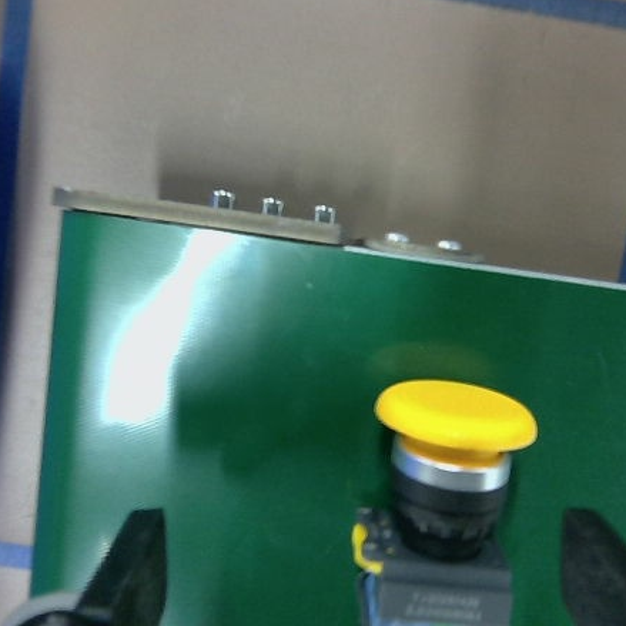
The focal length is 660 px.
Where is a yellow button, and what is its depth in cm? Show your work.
Position in the image: (452, 415)
Endpoints: (376, 414), (533, 418)
Size in pixels = sqrt((533 - 376)**2 + (418 - 414)**2) = 157 px
Physical size ~ 4.3 cm
Depth = focal length * physical size / size in pixels = 660 * 4.3 / 157 = 18.1 cm
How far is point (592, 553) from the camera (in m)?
0.129
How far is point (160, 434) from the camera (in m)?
0.187
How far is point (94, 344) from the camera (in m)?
0.184
